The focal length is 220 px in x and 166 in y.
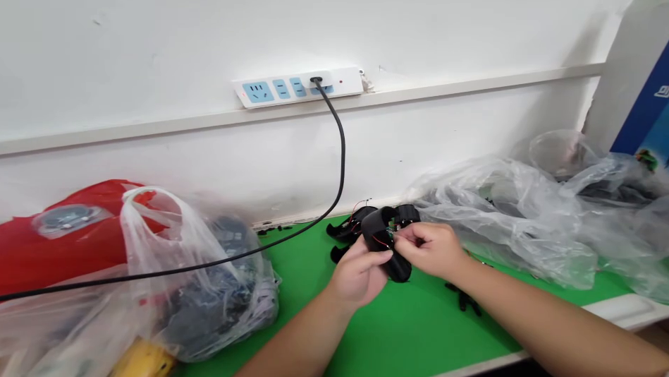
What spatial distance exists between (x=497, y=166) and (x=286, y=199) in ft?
1.574

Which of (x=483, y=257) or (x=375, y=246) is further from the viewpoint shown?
(x=483, y=257)

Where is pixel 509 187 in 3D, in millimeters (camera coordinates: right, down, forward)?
(370, 0, 403)

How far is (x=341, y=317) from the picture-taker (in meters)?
0.295

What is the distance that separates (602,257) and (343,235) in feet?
1.480

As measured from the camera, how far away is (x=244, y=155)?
1.502ft

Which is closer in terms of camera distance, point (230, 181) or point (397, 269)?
point (397, 269)

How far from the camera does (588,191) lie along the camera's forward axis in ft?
1.097

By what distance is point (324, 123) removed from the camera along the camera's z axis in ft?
1.307

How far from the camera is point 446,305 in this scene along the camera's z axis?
0.319m

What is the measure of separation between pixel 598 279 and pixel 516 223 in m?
0.199

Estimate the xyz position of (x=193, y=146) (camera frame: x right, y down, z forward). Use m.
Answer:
(-0.233, -0.099, 0.442)

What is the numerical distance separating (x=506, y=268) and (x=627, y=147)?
396 mm

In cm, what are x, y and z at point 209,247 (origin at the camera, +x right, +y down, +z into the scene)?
(-15.6, 9.9, 34.9)

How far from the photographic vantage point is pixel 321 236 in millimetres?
528

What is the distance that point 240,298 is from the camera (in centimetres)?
35.4

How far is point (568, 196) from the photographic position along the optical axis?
0.943 ft

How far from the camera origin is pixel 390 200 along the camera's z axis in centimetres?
56.5

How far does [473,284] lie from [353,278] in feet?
0.476

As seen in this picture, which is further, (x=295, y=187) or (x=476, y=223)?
(x=295, y=187)

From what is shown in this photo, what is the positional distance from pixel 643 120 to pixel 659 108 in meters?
0.039
